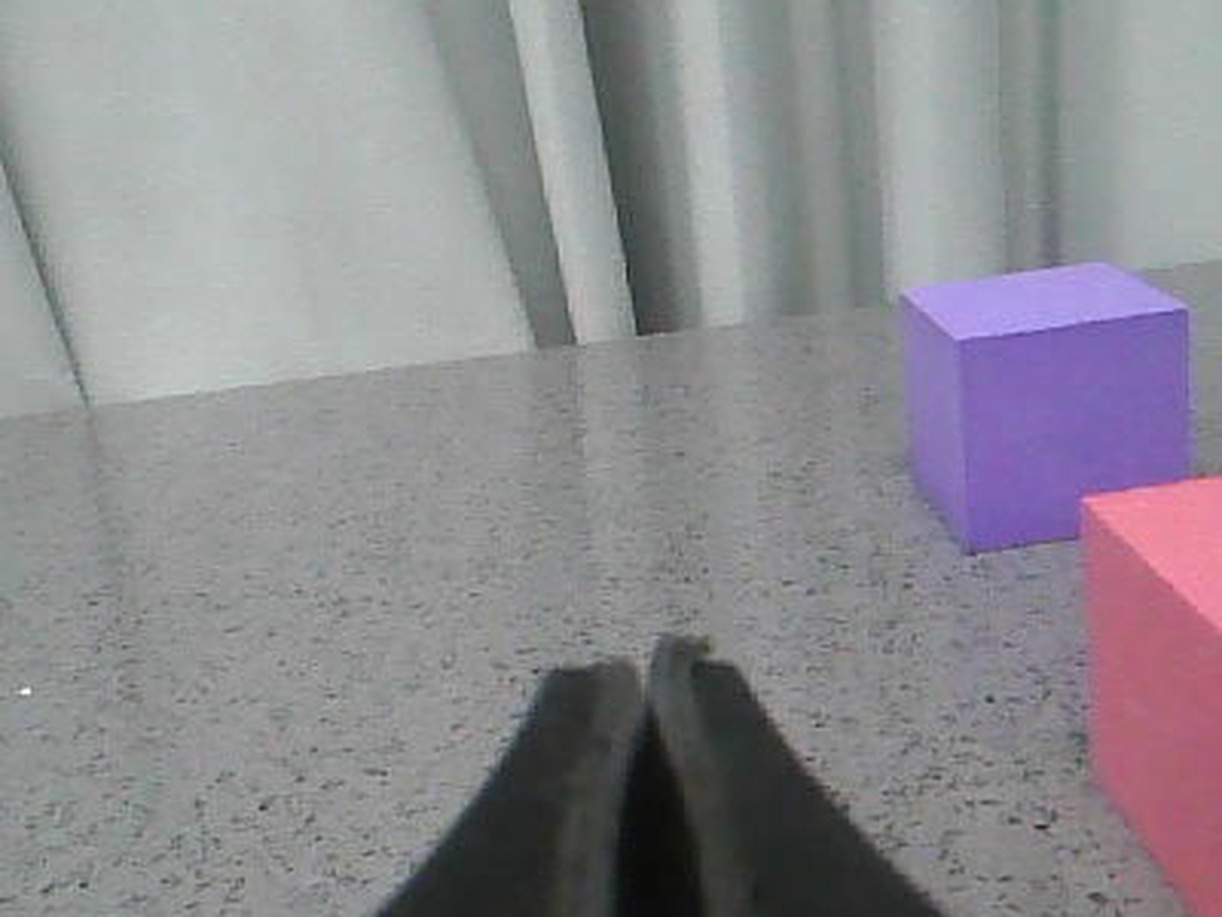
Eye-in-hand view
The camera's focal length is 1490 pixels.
The purple block at pixel <1046, 374> measures 0.080 metres across.
